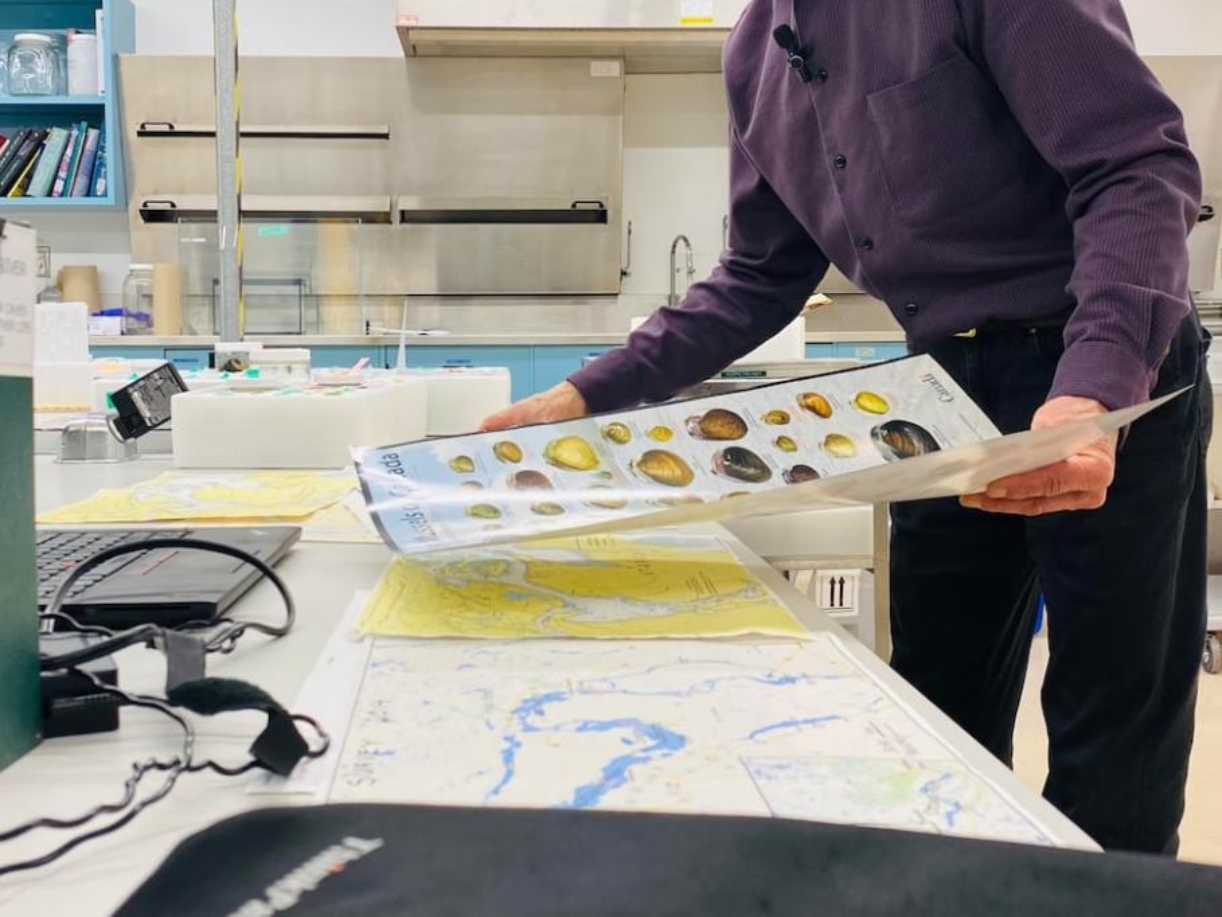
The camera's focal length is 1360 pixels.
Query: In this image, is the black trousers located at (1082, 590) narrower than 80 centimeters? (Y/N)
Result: Y
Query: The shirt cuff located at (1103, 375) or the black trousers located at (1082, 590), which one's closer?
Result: Of the black trousers located at (1082, 590) and the shirt cuff located at (1103, 375), the camera is closer to the shirt cuff.
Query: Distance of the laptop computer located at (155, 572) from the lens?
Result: The laptop computer located at (155, 572) is at a depth of 109 centimeters.
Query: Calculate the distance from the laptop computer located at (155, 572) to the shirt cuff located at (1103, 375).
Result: Taking depth into account, the laptop computer located at (155, 572) and the shirt cuff located at (1103, 375) are 87 centimeters apart.
